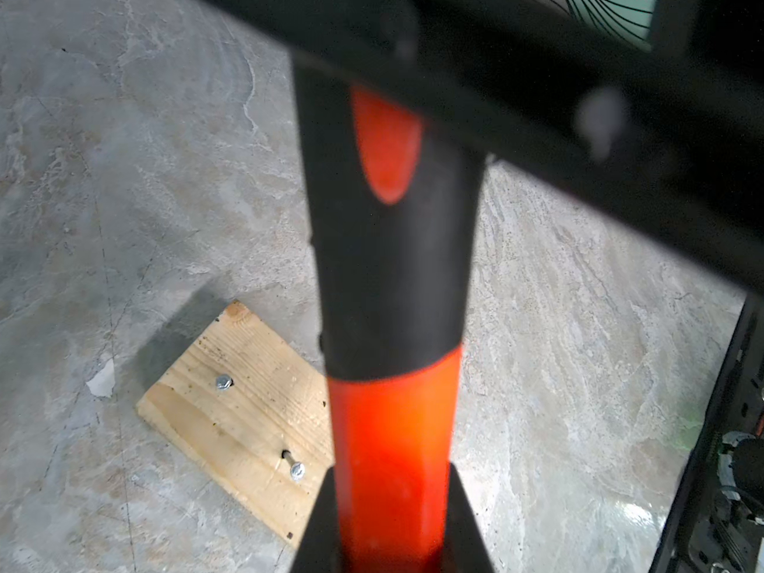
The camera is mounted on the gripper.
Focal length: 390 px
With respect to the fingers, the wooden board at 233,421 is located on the left.
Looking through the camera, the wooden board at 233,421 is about twenty-three centimetres away.
